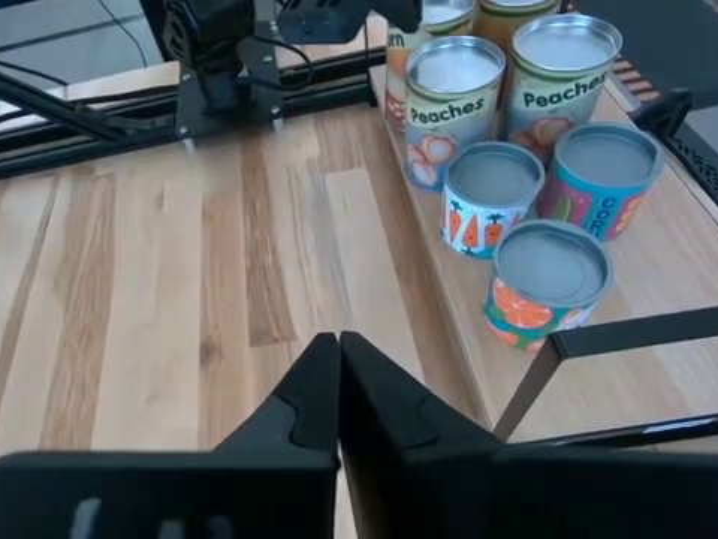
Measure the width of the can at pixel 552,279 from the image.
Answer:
around 62 millimetres
